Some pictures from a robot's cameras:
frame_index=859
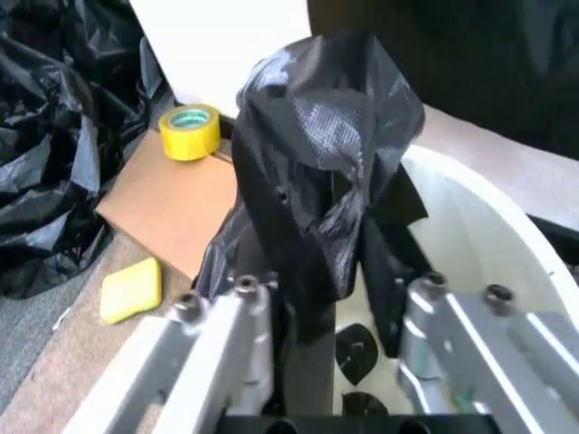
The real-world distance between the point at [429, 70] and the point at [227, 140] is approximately 47.0 cm.
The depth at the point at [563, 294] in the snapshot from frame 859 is 16.7 cm.
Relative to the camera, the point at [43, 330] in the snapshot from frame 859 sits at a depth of 59.1 cm.
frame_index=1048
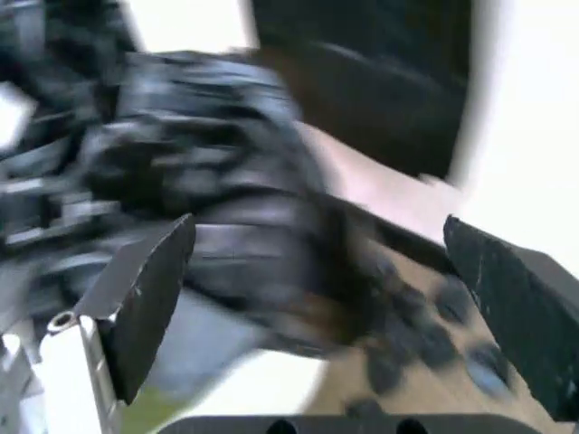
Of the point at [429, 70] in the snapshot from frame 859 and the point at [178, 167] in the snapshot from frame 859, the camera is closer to the point at [429, 70] in the snapshot from frame 859.
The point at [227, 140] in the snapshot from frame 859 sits 66.2 cm from the camera.
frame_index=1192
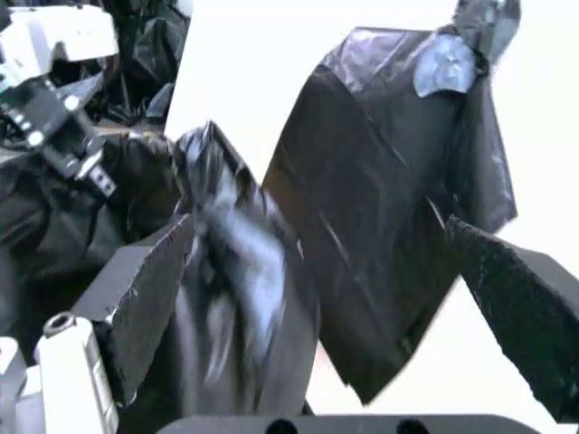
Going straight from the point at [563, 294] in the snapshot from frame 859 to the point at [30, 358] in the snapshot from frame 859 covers 79.6 cm.
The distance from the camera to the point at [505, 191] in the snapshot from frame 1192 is 28.7 cm.
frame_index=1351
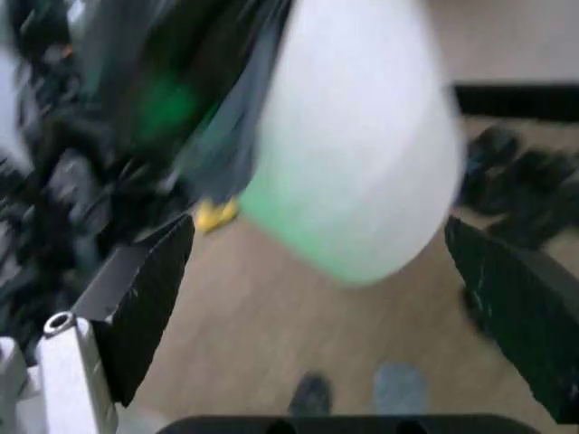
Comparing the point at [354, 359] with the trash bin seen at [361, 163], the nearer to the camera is the trash bin seen at [361, 163].
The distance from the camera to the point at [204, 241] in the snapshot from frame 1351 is 75.8 cm.
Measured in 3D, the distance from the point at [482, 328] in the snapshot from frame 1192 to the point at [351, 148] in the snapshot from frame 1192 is 25.0 cm.
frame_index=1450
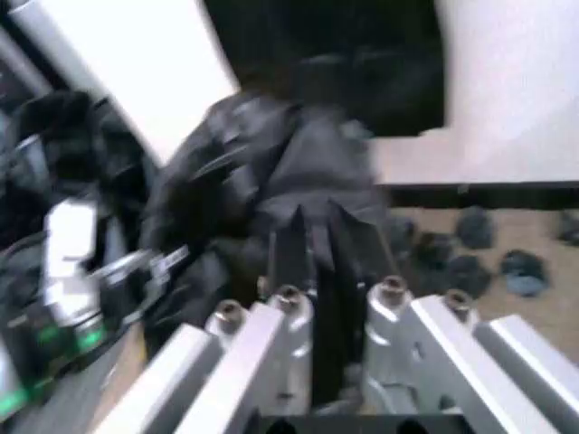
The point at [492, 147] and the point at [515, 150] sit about 3.3 cm from each other.
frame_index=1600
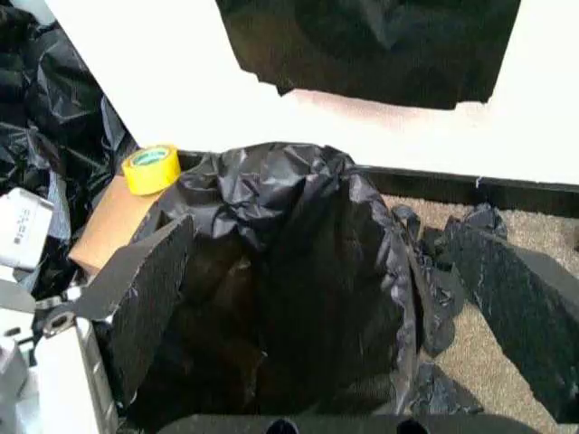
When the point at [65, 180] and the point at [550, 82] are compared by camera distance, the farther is the point at [65, 180].
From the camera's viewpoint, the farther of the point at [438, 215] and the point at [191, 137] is the point at [191, 137].
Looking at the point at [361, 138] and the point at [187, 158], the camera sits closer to the point at [361, 138].
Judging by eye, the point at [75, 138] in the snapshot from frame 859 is 59.9 cm from the camera.
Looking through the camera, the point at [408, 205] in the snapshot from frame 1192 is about 36.4 cm away.
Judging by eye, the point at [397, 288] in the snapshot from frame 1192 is 36.9 cm from the camera.
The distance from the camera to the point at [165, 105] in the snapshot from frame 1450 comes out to 70.4 cm.
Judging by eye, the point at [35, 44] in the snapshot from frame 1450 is 97.2 cm from the camera.
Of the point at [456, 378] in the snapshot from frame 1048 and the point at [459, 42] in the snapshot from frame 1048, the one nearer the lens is the point at [459, 42] in the snapshot from frame 1048.
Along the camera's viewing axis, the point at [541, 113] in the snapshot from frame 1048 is 33.9 cm out.
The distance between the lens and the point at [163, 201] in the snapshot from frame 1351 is 89.5 cm.
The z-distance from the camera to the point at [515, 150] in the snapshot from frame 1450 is 46.7 cm.
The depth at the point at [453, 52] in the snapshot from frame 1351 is 47.6 cm.
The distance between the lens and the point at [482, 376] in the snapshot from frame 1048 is 46.4 cm.
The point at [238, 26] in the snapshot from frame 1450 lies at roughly 43.1 cm from the camera.
